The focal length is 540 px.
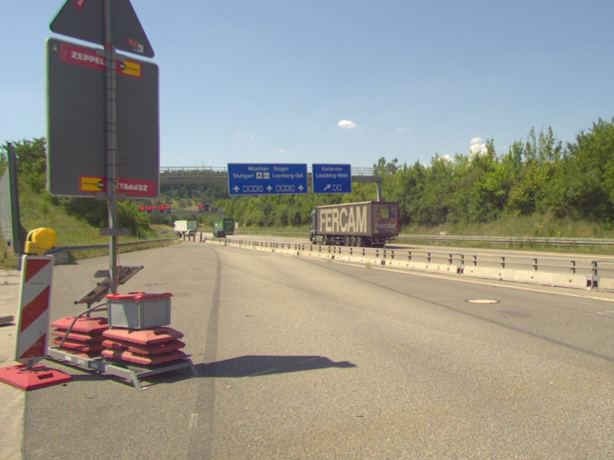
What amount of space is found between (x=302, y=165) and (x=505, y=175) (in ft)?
77.9

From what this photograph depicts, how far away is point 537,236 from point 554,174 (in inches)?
372

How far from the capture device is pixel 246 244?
50.5 meters

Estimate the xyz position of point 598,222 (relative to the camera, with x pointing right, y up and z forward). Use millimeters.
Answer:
(21893, 577, 38688)

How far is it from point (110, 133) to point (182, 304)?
5790 millimetres

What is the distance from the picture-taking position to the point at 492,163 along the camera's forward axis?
55.1 meters

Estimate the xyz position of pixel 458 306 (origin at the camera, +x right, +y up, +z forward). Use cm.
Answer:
(300, -147, 1052)

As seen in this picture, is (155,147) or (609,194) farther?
(609,194)

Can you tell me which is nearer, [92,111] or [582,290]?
[92,111]

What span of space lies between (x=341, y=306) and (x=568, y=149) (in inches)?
1494

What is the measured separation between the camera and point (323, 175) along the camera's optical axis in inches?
2579

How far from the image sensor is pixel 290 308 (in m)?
10.6

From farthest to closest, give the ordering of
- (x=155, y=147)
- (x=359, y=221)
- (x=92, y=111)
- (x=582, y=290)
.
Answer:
(x=359, y=221) → (x=582, y=290) → (x=155, y=147) → (x=92, y=111)

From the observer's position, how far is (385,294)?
1285cm

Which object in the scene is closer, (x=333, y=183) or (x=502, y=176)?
(x=502, y=176)

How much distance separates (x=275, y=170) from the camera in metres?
63.8

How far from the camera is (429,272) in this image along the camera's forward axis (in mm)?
20539

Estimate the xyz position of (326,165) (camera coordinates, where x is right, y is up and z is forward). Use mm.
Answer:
(2394, 7564, 65657)

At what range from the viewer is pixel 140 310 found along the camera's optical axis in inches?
418

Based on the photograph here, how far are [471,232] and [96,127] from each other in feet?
161

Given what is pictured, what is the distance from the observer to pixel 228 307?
11.0 m

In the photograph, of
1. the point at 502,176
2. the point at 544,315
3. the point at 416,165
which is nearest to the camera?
the point at 544,315

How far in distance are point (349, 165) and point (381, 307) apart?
5688cm
